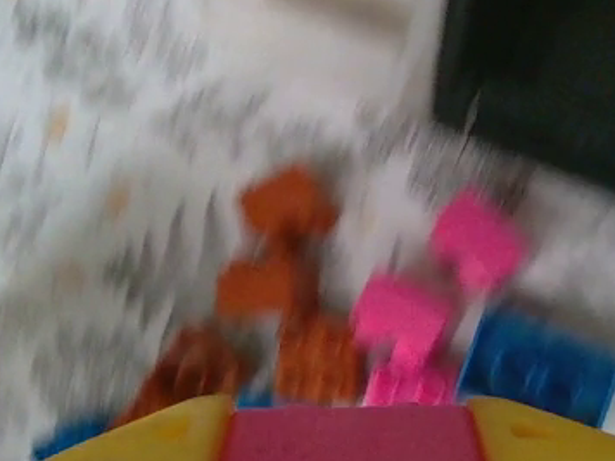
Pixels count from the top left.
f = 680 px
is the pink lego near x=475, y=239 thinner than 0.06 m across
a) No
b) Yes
b
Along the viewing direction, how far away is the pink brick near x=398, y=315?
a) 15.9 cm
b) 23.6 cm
b
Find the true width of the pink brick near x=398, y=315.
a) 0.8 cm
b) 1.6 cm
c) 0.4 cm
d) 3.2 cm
d
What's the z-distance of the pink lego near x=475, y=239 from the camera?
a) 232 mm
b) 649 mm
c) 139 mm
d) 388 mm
a
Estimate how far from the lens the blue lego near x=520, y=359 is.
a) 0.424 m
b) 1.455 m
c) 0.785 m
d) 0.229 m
d
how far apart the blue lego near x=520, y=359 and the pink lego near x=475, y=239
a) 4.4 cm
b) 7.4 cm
a
